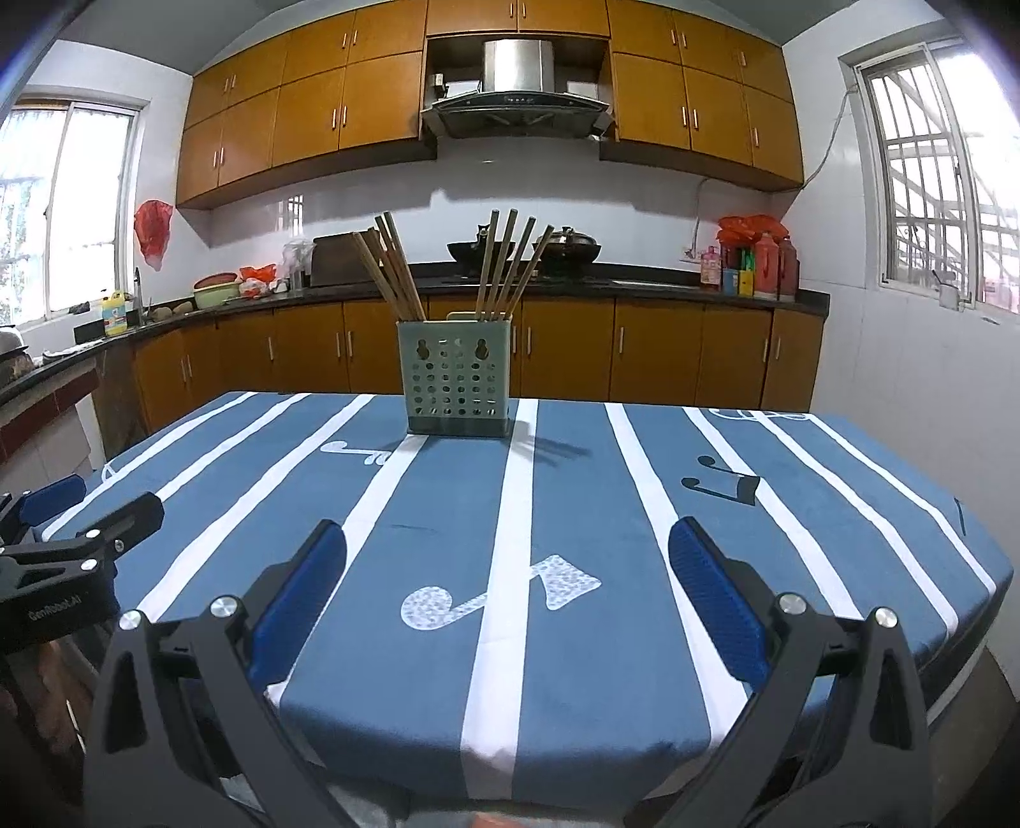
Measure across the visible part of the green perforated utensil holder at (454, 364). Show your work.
Real size ~ 13.0 cm
Opposite edges: (402, 372), (509, 375)
Size in the image = sqrt((509 - 402)**2 + (375 - 372)**2) = 107 px
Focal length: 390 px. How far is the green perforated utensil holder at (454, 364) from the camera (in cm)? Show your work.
Distance from the camera = focal length * real size / size in the image = 390 * 13.0 / 107 = 47.4 cm
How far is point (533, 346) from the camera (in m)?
1.591
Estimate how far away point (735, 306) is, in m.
1.502
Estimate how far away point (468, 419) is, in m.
0.482
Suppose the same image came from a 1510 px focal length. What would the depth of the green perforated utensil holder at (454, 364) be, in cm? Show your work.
Distance from the camera = focal length * real size / size in the image = 1510 * 13.0 / 107 = 183.5 cm
